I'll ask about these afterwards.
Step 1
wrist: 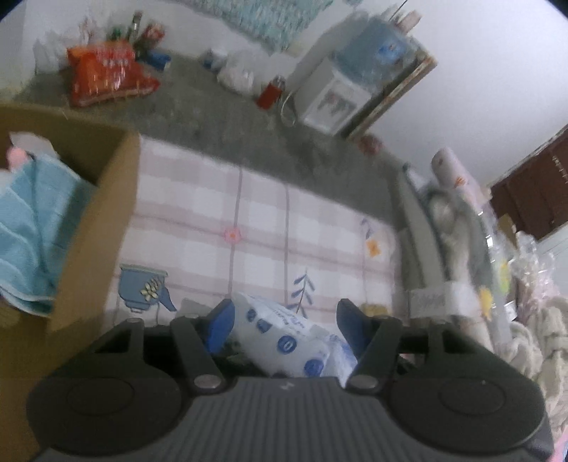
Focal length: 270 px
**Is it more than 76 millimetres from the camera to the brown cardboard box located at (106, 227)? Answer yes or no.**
Yes

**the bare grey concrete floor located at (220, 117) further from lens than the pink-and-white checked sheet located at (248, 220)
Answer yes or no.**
Yes

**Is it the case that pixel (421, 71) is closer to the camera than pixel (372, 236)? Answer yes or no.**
No

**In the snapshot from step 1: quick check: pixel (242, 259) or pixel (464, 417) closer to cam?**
Pixel (464, 417)

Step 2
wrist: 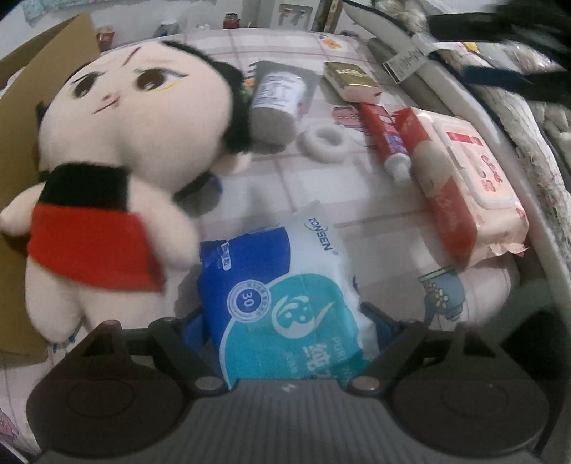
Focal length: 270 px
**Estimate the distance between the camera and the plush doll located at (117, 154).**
102 millimetres

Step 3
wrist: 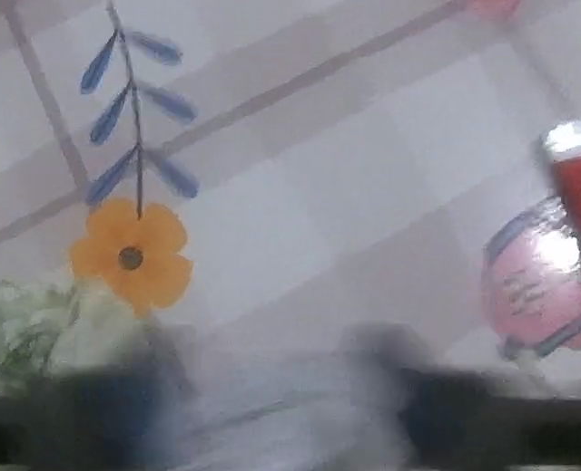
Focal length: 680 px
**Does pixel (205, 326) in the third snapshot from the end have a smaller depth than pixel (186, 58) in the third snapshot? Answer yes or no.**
Yes

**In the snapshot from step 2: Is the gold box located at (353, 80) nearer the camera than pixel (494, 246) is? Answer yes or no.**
No

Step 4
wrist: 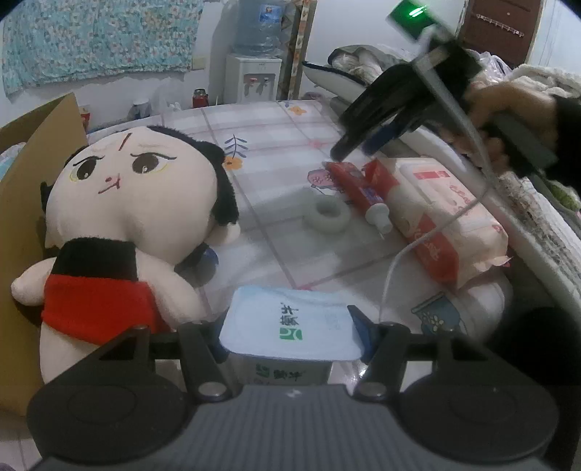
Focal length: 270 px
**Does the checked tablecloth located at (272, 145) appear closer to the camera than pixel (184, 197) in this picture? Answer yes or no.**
No

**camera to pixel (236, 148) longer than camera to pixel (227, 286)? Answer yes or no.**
Yes

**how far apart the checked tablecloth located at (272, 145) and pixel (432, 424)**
382 millimetres

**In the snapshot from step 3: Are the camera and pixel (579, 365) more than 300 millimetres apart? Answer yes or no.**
No

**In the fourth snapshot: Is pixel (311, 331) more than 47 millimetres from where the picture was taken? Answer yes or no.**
Yes

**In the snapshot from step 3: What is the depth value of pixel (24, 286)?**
189 millimetres

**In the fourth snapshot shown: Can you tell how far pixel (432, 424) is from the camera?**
42 millimetres

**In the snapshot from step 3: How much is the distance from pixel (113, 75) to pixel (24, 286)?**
70 millimetres

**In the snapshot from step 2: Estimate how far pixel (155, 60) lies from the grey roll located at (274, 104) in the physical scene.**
102 millimetres

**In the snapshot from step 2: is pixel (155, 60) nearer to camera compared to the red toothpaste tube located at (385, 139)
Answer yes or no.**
Yes

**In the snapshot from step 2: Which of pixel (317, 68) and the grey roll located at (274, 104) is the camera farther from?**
Pixel (317, 68)

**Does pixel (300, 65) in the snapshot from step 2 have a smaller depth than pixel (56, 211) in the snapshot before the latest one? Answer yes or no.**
No

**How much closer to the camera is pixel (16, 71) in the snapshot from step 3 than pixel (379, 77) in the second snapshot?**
143 millimetres

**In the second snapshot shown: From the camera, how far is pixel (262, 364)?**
102 millimetres

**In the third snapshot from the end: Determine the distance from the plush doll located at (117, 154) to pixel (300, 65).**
312 millimetres

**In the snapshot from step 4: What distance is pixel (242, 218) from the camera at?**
268 millimetres

